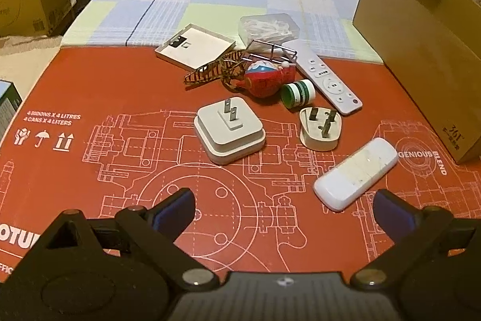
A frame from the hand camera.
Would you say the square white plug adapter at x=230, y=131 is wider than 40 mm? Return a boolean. true
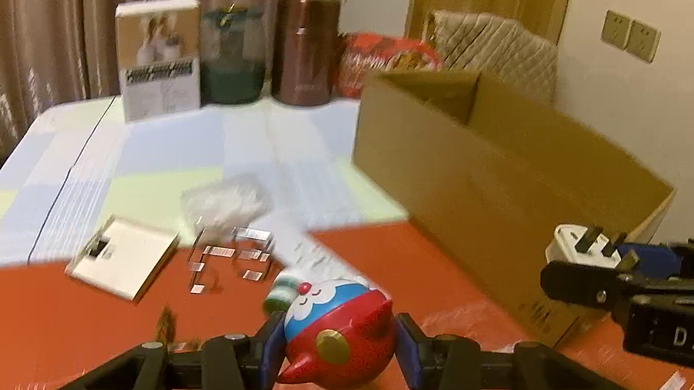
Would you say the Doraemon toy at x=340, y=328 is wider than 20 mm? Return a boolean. true
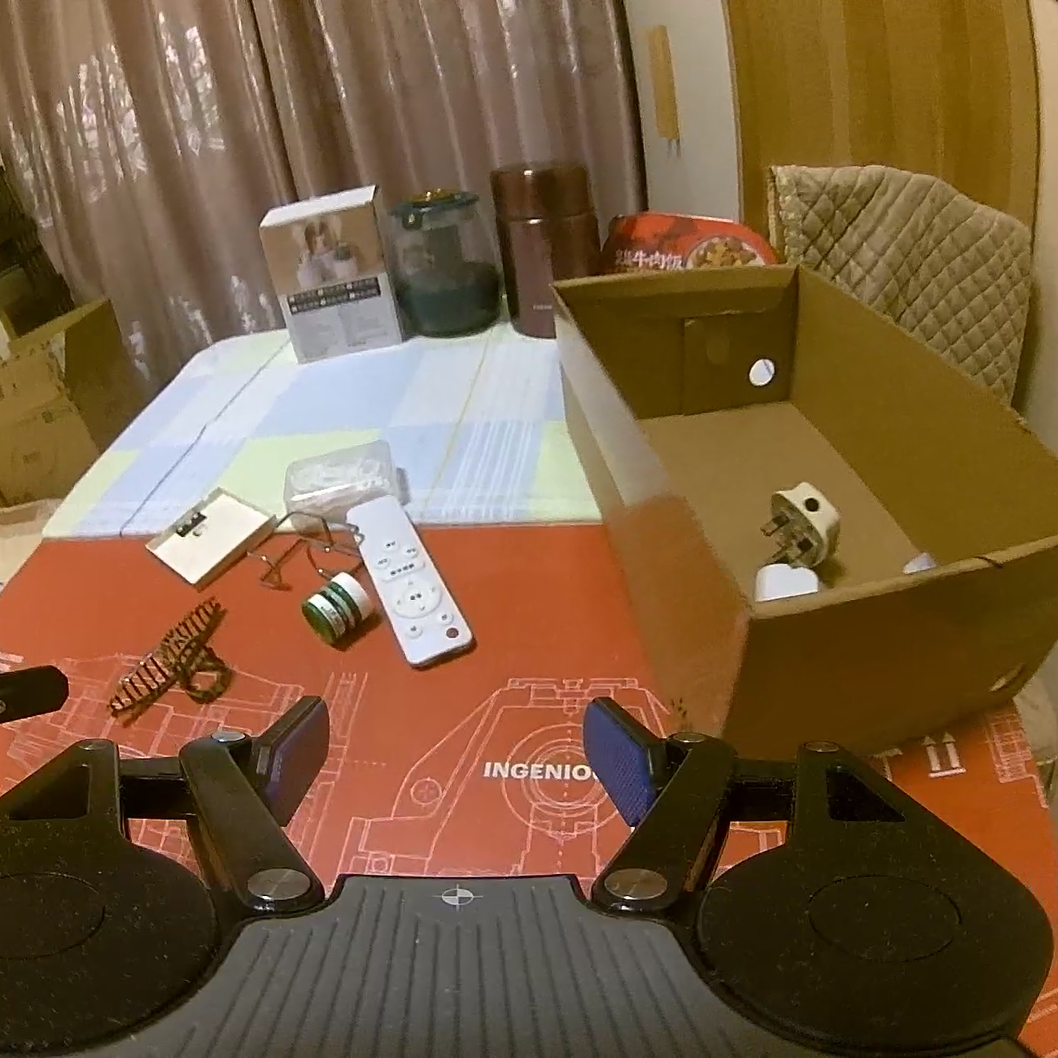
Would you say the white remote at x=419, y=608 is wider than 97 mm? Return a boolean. false
